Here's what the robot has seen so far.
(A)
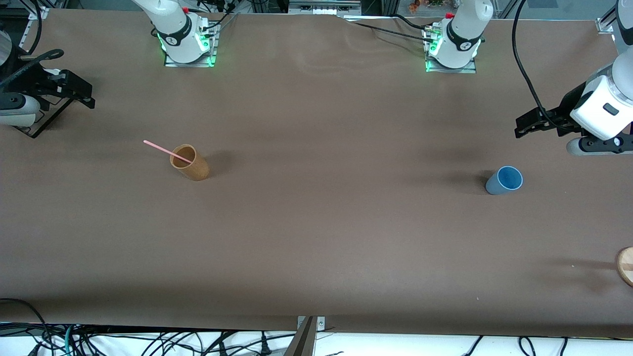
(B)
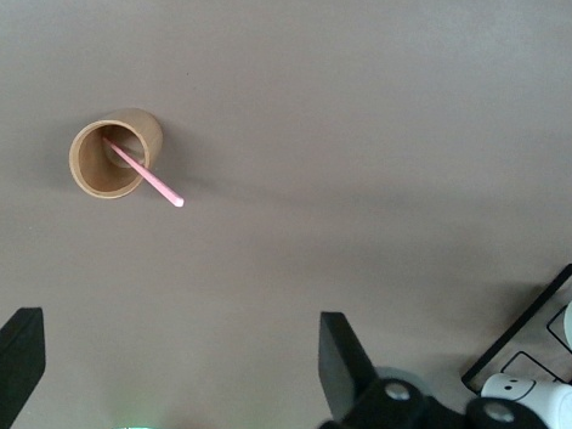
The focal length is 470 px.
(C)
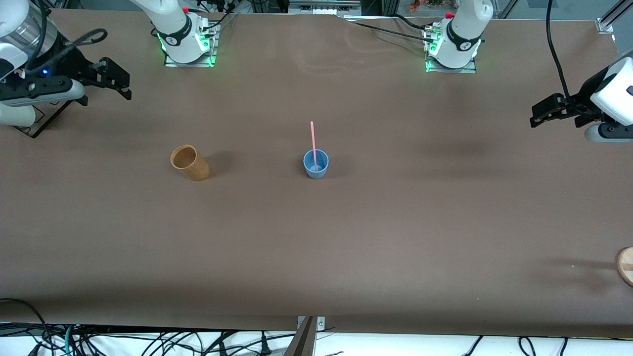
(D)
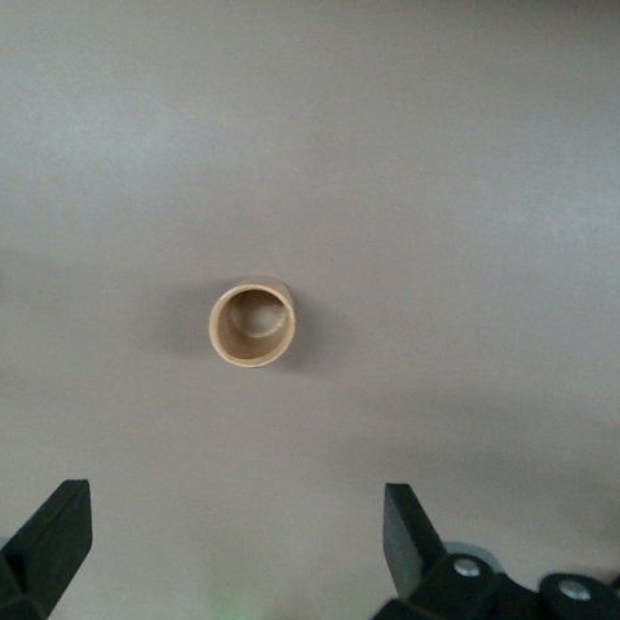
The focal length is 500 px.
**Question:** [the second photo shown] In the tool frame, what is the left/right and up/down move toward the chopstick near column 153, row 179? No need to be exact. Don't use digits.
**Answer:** Left by five centimetres; up by zero centimetres.

